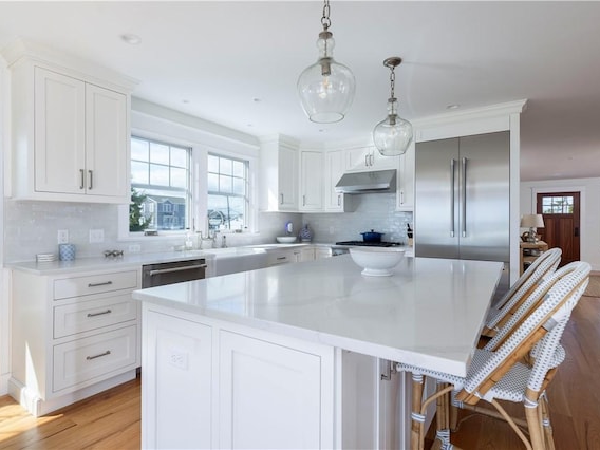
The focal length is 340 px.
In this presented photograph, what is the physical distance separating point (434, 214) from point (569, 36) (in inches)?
79.7

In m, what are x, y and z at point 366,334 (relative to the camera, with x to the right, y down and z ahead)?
(0.18, 0.29, 0.93)

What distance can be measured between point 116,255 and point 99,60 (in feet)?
5.11

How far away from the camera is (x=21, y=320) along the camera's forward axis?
7.84ft

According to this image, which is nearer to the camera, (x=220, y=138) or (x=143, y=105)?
(x=143, y=105)

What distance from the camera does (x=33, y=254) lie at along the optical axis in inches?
103

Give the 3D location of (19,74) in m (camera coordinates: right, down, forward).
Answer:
(-1.94, -1.04, 2.39)

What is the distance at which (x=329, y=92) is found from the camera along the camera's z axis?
1577 mm

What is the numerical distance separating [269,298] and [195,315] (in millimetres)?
284

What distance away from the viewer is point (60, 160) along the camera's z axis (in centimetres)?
250

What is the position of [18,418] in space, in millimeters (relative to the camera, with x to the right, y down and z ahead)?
(-1767, 1217, 2171)

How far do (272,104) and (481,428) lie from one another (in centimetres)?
315

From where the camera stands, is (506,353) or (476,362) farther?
(476,362)

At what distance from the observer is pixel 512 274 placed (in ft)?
11.3

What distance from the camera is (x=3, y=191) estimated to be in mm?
2459

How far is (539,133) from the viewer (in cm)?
472

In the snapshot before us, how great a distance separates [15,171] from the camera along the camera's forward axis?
2.44 meters

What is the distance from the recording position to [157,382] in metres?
1.43

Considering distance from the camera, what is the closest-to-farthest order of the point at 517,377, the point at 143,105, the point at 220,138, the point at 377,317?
the point at 377,317 < the point at 517,377 < the point at 143,105 < the point at 220,138

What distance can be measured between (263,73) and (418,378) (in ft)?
7.92

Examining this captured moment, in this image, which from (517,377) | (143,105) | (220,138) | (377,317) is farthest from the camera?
(220,138)

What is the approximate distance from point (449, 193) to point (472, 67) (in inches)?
58.0

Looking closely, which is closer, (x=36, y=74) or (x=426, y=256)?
(x=36, y=74)
